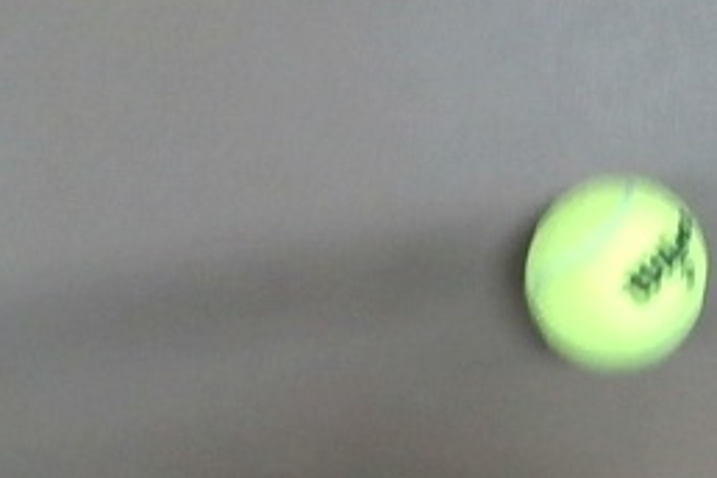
Input: How wide do my fingers need to spread to hold the tennis ball at column 621, row 262? Give it in millimetres. No need to be exact. Just the number.
Output: 65
